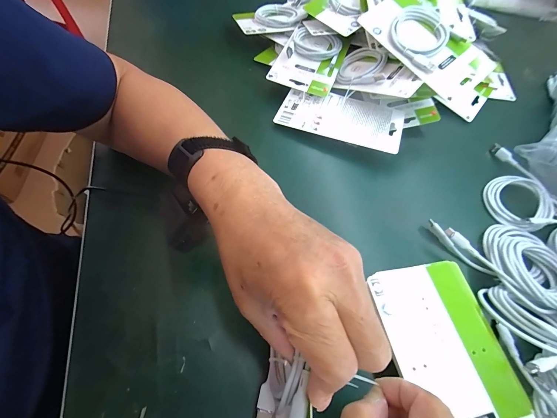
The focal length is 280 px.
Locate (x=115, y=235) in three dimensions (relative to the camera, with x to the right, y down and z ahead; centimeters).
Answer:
(-17.5, 2.8, 29.5)

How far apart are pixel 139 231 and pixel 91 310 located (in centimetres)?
8.6

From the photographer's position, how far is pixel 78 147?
0.792 m

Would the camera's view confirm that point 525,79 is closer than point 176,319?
No

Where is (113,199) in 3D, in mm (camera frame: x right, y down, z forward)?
(-188, -11, 314)

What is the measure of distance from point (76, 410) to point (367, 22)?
548 millimetres

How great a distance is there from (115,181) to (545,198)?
1.779 feet

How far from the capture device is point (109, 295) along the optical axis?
0.865 feet

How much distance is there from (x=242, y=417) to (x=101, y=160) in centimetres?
32.1

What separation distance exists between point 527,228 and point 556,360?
0.167m

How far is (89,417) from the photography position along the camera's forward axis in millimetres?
216

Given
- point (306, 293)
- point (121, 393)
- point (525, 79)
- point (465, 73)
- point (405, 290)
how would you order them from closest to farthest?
point (306, 293), point (121, 393), point (405, 290), point (465, 73), point (525, 79)

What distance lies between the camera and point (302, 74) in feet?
1.446

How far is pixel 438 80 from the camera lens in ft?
1.219

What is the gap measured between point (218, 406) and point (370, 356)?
16.1 centimetres

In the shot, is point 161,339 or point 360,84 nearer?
point 161,339

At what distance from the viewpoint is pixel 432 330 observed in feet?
0.842

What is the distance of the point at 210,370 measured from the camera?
0.244 m

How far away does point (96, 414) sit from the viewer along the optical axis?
0.217m

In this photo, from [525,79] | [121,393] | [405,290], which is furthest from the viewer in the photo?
[525,79]

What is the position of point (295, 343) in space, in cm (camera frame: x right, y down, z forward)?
(0.8, 6.6, 13.6)

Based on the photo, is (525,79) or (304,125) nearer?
(304,125)

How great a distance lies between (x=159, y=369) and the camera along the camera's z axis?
0.783 ft
